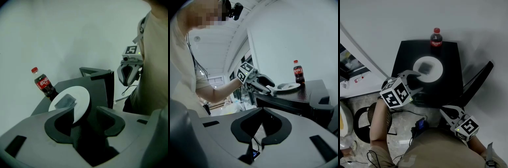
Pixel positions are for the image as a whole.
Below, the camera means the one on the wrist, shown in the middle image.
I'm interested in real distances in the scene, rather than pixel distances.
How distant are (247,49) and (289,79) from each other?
1395 mm

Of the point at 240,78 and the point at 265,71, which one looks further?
the point at 265,71

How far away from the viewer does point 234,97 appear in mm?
3660

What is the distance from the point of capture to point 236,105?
183.2cm

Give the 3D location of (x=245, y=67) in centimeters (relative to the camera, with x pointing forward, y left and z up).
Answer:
(23.3, 4.4, 7.9)

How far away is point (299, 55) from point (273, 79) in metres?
0.406

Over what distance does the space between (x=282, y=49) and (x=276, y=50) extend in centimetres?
8.1

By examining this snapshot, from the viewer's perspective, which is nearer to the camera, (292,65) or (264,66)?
(292,65)

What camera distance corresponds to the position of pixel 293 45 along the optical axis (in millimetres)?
316

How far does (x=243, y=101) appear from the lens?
7.625 ft

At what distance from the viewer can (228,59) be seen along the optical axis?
2474mm

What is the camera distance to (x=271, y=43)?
0.505 metres

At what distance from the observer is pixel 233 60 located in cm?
238.1

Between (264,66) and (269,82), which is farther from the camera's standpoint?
(264,66)

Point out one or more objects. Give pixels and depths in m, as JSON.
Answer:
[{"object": "plate", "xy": [288, 86], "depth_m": 0.202}]

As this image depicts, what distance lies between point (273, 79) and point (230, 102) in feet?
8.409

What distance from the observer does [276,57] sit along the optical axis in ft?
1.672

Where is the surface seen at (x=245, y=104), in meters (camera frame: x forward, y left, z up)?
(1.933, 0.339, -0.821)
